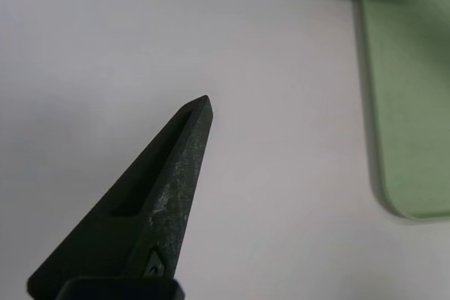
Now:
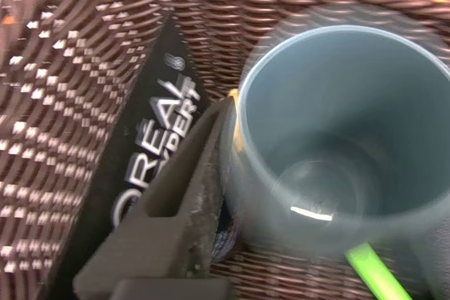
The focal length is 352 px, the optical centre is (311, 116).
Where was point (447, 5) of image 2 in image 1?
out of view
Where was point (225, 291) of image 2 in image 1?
on the gripper
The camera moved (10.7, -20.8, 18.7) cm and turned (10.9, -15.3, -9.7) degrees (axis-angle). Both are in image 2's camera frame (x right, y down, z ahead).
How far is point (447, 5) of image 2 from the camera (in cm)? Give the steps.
In image 1: out of view, so can't triangulate
Depth by eye ≈ 15.7 cm
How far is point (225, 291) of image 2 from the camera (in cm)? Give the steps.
In image 1: it moves with the camera, so can't triangulate
Depth by eye ≈ 6.5 cm
